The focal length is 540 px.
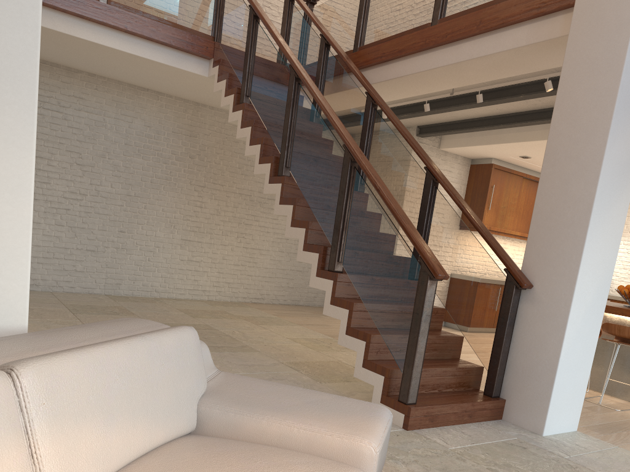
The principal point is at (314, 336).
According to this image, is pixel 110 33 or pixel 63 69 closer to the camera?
pixel 110 33

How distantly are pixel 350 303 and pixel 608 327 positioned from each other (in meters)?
2.64

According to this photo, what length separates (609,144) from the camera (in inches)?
137

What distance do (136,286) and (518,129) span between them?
18.9 feet

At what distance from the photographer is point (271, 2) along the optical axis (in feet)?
26.2

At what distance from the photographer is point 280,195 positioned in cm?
491

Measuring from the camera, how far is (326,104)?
174 inches

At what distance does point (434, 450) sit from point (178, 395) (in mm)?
1877

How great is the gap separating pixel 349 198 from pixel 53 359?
3123mm

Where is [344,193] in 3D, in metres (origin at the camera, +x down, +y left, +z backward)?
(-1.10, -0.23, -4.15)

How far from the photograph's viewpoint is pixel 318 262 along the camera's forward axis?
440cm

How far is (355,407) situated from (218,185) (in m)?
6.75

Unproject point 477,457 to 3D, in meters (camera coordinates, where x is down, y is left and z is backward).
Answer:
(0.73, -0.98, -3.22)

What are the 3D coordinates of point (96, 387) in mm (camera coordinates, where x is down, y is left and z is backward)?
(145, 612, -1505)

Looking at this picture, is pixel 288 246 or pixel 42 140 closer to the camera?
pixel 42 140

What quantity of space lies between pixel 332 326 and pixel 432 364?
3614 millimetres

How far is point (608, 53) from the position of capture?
11.4 ft

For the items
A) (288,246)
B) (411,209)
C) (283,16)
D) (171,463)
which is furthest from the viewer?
(288,246)

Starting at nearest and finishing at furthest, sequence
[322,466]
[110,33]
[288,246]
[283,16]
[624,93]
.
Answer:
[322,466]
[624,93]
[110,33]
[283,16]
[288,246]

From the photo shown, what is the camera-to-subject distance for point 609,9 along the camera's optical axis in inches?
137

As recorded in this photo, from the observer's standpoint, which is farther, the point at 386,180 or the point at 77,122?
the point at 77,122

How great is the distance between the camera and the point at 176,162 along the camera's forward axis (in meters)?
7.73

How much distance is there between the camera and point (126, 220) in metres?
7.53
